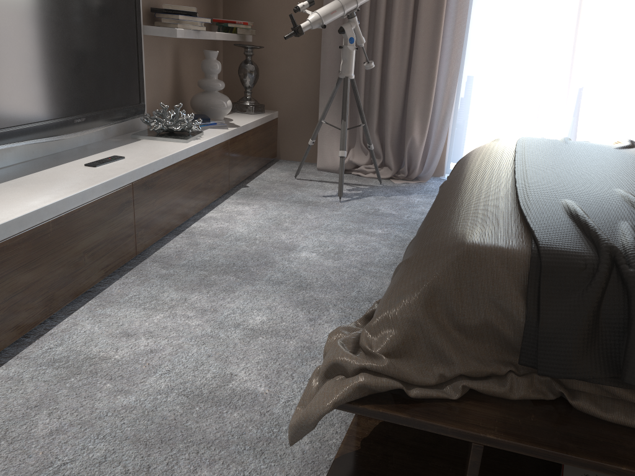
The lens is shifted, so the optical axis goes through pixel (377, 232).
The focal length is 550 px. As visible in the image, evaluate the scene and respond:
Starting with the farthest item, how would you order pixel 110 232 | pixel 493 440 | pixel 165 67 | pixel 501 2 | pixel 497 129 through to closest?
pixel 497 129, pixel 501 2, pixel 165 67, pixel 110 232, pixel 493 440

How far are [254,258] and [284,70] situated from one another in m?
2.26

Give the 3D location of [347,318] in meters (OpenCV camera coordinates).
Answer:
(-0.11, 0.31, 1.99)

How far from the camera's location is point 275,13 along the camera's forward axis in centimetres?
411

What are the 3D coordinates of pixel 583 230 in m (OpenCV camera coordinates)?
(0.45, 0.00, 1.20)

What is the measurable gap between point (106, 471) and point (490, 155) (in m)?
1.65

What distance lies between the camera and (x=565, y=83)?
4.07 metres

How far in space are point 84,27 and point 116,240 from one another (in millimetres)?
879

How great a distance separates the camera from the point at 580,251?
3.70 ft

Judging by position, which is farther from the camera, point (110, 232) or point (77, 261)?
point (110, 232)

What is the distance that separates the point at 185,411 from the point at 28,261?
0.70m

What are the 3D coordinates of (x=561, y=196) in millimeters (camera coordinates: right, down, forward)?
(480, -93, 1423)

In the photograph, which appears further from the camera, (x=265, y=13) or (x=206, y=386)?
(x=265, y=13)

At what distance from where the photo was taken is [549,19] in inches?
155

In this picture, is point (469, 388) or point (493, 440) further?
point (469, 388)

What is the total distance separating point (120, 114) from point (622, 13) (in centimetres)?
338

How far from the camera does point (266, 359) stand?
1688mm

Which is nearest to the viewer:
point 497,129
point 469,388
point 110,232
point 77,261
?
point 469,388

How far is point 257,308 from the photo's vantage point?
1.99m

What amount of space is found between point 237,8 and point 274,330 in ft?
10.2

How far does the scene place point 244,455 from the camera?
4.25 feet

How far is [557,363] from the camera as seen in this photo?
1.09 meters

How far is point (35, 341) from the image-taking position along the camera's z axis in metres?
1.66
